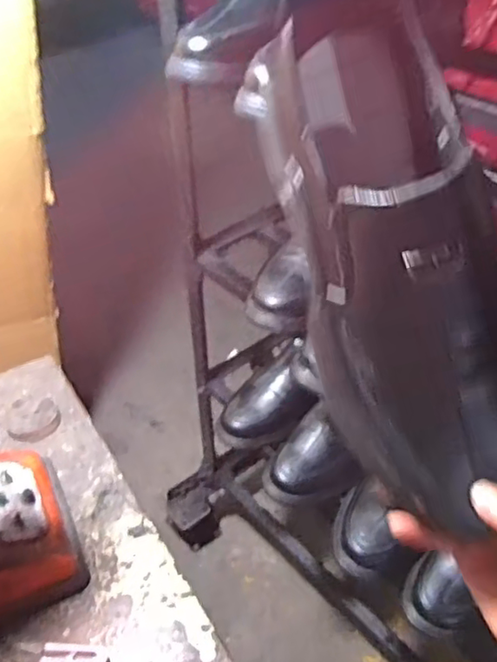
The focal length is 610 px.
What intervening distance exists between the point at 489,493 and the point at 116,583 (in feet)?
1.563

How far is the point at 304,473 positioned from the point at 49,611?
1.108 ft

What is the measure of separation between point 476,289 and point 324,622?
0.865 meters

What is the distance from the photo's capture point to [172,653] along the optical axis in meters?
0.585

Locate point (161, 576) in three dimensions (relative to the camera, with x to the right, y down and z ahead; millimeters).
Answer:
(-97, 279, 655)

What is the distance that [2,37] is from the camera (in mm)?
761

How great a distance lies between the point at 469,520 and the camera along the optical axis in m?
0.318

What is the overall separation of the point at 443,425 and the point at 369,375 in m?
0.045

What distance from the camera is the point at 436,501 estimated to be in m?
0.323

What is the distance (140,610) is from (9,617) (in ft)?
0.445

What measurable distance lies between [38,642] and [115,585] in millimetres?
97

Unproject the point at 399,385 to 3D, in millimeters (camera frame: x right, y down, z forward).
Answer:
(77, 30, 315)

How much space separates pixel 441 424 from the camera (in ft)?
1.032

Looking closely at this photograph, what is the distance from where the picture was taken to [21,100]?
0.804 meters

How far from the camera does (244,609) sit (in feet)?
3.300

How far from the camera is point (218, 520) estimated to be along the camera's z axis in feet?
3.677

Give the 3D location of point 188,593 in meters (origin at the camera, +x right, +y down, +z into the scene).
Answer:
(-0.066, 0.293, 0.642)

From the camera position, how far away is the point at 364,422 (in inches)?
13.16
